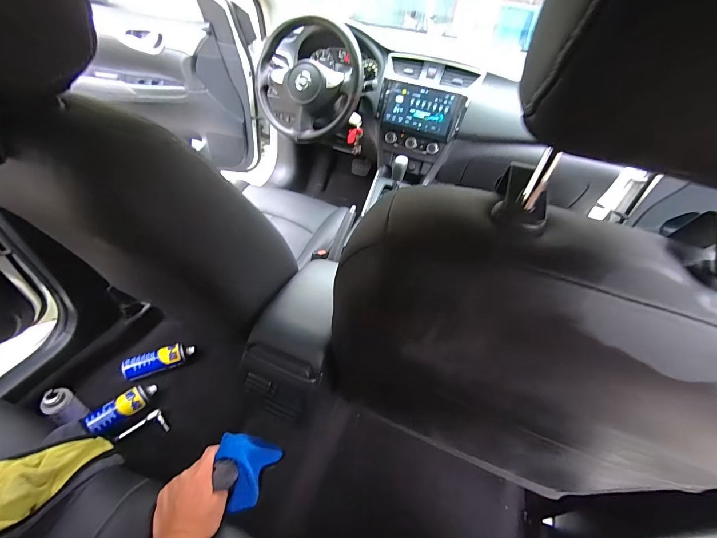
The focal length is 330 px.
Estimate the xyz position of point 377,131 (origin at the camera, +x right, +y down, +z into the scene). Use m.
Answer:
(0.069, -0.493, 1.171)

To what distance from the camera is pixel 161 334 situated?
3.761 ft

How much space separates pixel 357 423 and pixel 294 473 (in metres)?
0.212

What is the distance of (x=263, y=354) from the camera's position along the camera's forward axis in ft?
2.087

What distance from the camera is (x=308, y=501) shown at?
31.82 inches

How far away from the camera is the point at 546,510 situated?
75.8cm

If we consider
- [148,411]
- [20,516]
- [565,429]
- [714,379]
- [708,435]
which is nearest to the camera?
[714,379]

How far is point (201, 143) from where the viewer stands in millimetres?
1586

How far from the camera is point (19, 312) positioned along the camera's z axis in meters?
0.900

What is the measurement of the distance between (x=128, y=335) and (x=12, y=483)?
24.60 inches

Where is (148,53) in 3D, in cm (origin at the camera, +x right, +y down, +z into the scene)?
(-87.1, -89.3, 134.9)

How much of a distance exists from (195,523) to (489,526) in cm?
72.0

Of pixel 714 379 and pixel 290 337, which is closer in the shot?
pixel 714 379

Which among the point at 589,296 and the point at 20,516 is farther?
the point at 20,516

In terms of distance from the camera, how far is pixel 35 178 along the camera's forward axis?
0.416 meters

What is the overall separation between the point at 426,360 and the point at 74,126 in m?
0.460

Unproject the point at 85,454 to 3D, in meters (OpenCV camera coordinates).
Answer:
(-0.457, 0.311, 0.545)

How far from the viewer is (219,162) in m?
1.665

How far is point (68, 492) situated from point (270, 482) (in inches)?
13.84

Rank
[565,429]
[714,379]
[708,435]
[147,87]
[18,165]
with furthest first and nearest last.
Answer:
[147,87] > [18,165] > [565,429] > [708,435] > [714,379]

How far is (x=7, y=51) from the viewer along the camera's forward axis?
328 mm

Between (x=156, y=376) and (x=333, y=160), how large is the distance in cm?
126.8

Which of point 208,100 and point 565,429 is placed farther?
point 208,100
